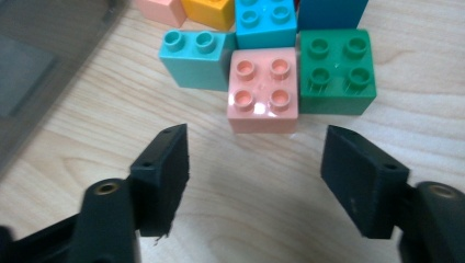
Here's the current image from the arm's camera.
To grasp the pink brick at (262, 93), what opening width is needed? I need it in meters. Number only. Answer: 0.031
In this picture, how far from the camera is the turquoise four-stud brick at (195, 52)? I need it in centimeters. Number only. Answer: 11.3
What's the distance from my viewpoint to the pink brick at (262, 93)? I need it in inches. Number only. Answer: 4.3
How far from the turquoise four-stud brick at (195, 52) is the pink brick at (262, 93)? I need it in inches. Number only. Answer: 1.5
